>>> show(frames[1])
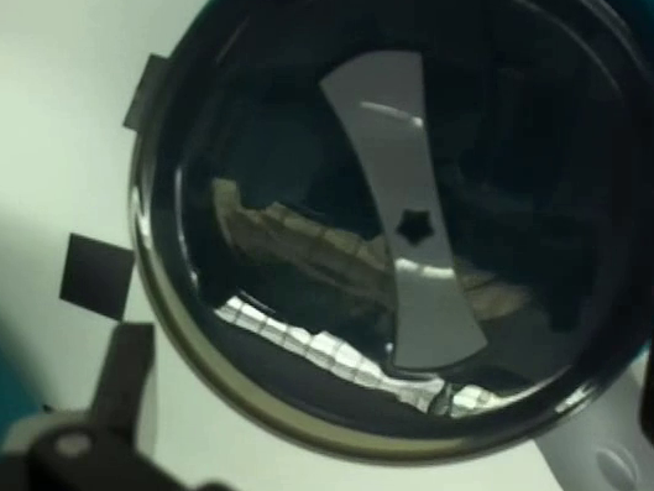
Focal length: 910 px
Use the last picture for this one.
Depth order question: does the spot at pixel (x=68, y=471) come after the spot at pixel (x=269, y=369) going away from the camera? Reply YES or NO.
NO
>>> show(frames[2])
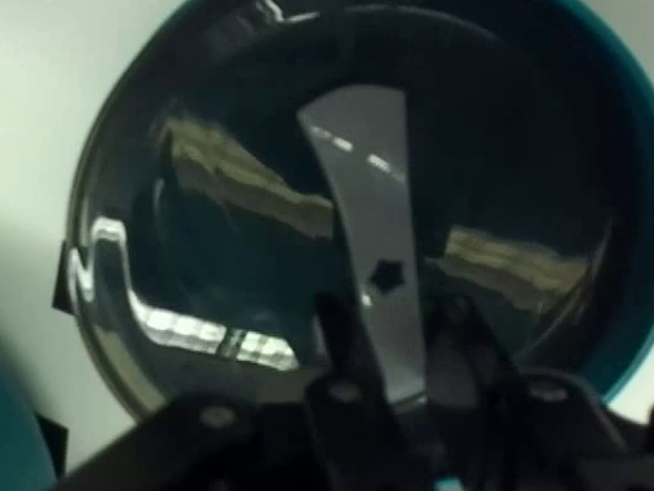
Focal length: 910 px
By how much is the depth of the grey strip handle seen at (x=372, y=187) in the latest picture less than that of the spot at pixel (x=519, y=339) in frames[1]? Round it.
0.03 m
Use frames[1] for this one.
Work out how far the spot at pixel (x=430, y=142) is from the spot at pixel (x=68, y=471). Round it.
Around 0.10 m
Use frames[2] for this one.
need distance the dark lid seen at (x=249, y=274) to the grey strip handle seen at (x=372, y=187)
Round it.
Around 0.03 m
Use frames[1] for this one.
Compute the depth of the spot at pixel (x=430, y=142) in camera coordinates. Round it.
Around 0.18 m
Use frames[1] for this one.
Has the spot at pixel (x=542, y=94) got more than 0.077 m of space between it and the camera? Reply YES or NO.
YES
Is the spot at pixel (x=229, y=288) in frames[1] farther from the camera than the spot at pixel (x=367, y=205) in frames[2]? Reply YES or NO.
YES
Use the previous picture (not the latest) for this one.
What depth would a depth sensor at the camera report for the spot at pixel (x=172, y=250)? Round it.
Around 0.19 m
